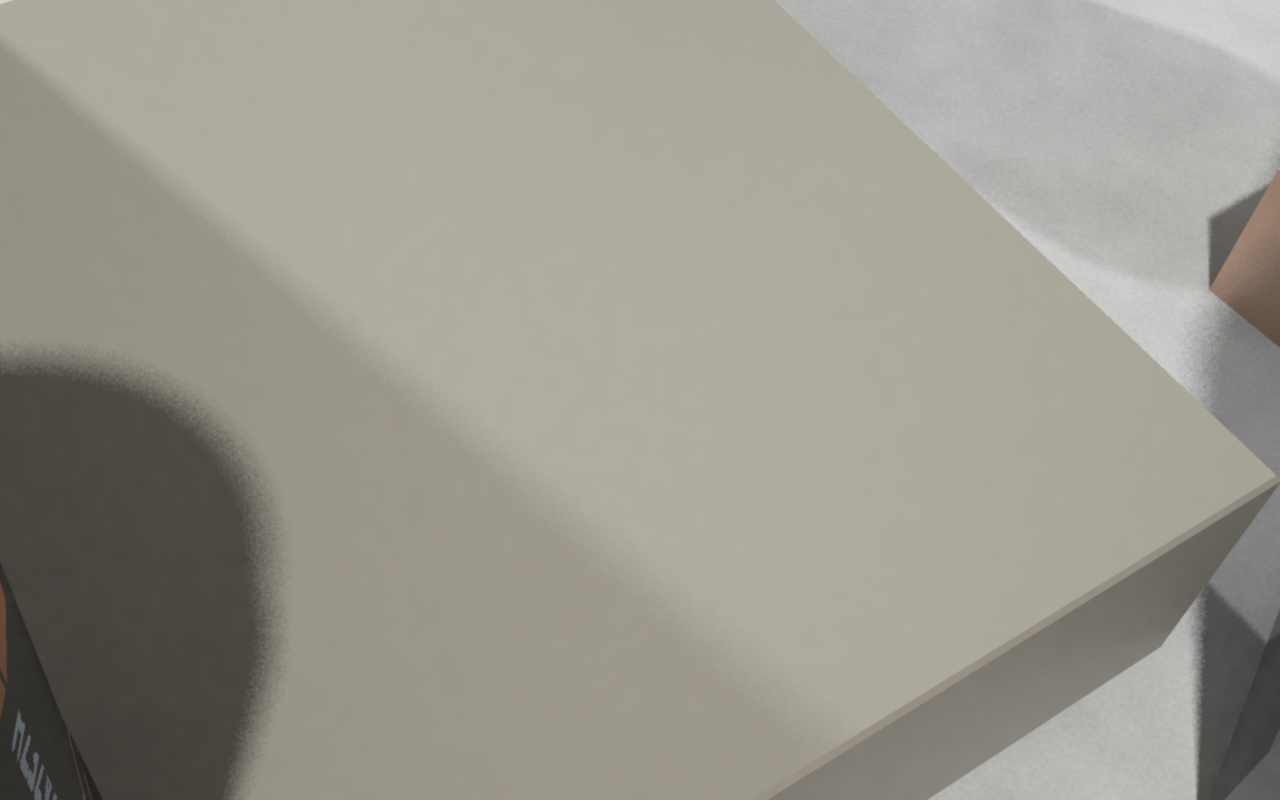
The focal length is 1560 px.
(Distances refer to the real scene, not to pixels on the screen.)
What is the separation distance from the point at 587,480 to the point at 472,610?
0.03m

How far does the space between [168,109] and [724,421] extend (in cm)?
10.1

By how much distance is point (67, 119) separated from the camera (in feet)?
0.79

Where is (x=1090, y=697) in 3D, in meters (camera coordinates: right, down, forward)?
(0.072, 0.048, 0.252)

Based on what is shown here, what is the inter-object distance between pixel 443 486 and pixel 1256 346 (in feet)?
0.58

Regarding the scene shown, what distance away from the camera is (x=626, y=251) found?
9.23 inches

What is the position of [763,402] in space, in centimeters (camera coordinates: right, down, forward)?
(1.7, 0.0, 21.9)

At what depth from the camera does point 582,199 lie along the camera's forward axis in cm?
24.0

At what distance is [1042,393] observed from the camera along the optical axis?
22.6cm

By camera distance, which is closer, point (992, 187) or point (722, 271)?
point (722, 271)

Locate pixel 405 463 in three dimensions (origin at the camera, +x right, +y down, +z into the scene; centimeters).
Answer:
(-3.1, 0.8, 20.6)

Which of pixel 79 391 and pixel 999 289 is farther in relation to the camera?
pixel 999 289

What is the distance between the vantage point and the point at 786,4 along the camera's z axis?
1.169ft

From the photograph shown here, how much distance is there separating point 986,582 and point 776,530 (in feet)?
0.09

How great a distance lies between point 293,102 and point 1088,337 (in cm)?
12.8

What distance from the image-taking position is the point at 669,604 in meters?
0.20

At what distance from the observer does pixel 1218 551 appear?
0.23 metres

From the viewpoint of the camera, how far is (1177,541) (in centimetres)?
21.2

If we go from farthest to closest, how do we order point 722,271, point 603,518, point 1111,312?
point 1111,312 → point 722,271 → point 603,518

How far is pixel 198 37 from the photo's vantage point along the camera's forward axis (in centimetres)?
25.4

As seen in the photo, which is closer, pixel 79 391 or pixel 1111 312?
pixel 79 391

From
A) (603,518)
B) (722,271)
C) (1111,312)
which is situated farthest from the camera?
(1111,312)
